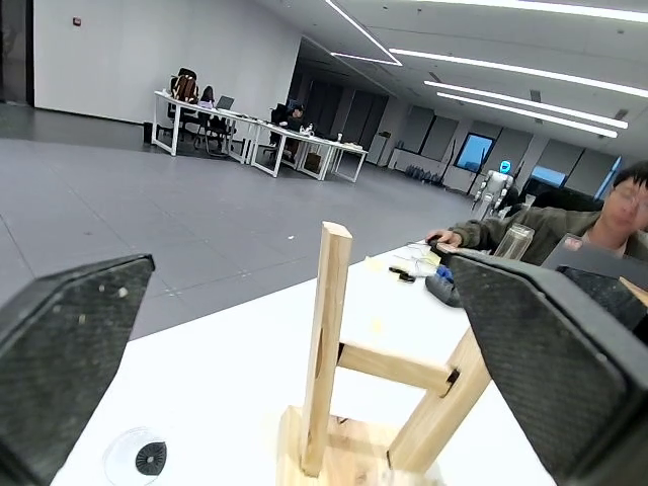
estimated depth of the spot at x=98, y=318 = 8.1cm.
camera-nearest of the spot at x=351, y=425 and the spot at x=383, y=335 = The spot at x=351, y=425.
camera-to-spot at x=426, y=408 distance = 29.9cm.
closer: the spot at x=86, y=379 or the spot at x=634, y=228 = The spot at x=86, y=379.
